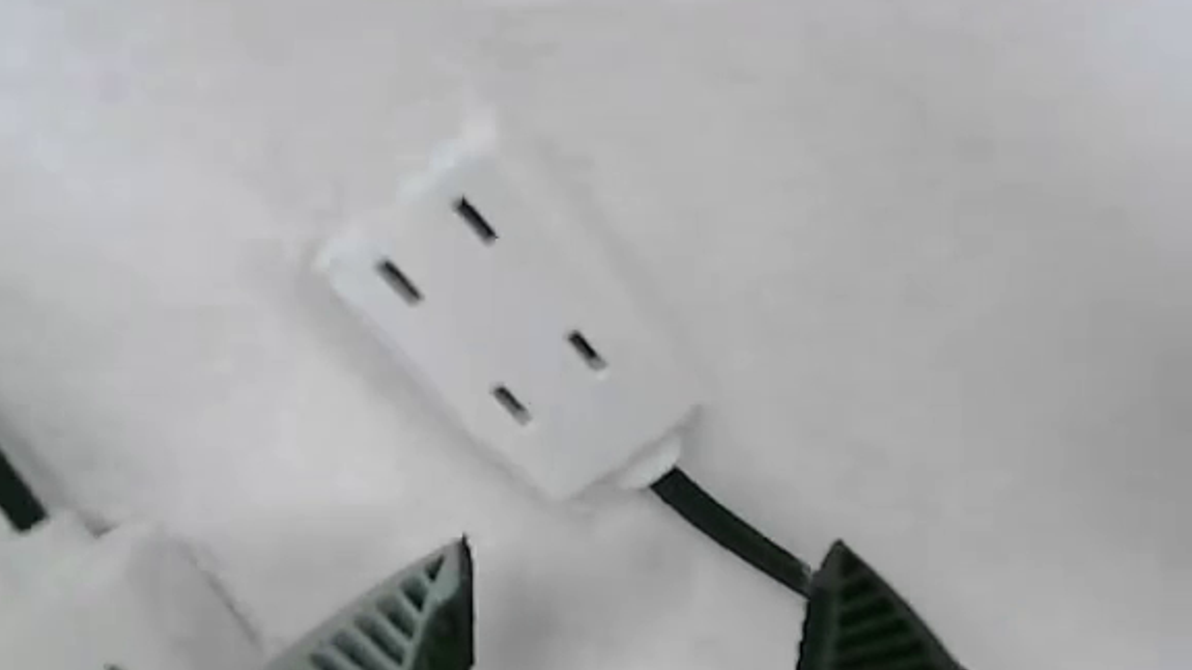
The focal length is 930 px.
(1) How wide is the plug at pixel <573, 357>, for grasping purposes?
A) 2.0 inches
B) 1.3 inches
Solution: B
(2) Depth reading at the plug at pixel <573, 357>?
A) 5.6 inches
B) 11.1 inches
Solution: A
